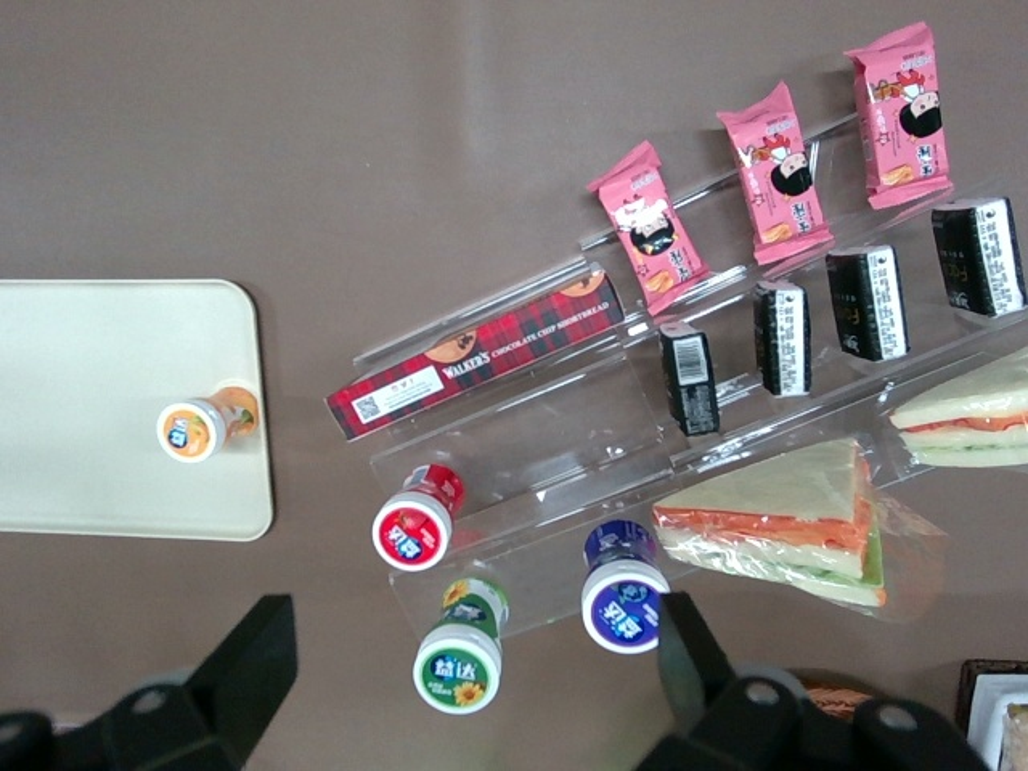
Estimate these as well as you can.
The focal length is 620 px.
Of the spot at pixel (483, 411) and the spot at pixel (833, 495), the spot at pixel (483, 411) is lower.
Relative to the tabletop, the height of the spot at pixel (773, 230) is 66 mm.
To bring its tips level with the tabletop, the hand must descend 428 mm.
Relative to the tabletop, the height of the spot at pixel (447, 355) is 111 mm.
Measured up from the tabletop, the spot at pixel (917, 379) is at 145 mm.
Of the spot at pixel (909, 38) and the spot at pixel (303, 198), the spot at pixel (303, 198) is lower.
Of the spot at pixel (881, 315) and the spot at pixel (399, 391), the spot at pixel (399, 391) is lower.
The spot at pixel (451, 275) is 0 mm above the tabletop.
